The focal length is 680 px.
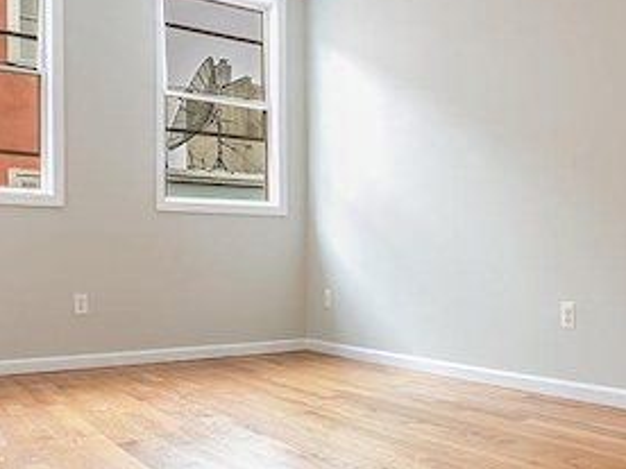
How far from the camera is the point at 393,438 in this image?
2.33m

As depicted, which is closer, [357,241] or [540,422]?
[540,422]

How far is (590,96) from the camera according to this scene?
2927mm

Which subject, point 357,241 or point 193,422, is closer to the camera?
point 193,422

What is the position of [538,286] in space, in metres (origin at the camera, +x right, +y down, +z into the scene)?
(1.05, 0.25, 3.11)

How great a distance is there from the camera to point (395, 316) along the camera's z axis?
3.94m

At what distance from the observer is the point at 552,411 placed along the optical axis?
272 centimetres

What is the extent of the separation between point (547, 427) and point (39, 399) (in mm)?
2154

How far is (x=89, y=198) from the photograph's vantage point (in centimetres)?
397

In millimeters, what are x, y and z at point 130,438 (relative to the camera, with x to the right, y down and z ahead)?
(-638, 718, 2343)

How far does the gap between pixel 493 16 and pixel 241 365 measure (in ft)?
7.70

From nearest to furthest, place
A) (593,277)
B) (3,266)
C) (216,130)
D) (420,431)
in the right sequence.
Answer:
(420,431)
(593,277)
(3,266)
(216,130)

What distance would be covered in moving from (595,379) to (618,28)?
58.2 inches

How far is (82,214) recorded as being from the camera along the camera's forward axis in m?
3.94

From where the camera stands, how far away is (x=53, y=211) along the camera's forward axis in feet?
12.6

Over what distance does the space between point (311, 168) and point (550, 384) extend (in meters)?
2.32

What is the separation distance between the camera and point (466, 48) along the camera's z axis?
354 centimetres

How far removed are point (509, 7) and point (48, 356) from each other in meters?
3.05

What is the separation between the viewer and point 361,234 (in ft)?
13.9

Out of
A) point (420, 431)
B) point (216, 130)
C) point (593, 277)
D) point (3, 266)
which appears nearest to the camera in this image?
point (420, 431)

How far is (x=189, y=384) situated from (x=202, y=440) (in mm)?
1099

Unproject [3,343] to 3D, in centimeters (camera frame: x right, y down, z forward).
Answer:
(-168, 60, 367)

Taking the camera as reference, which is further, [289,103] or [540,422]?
[289,103]
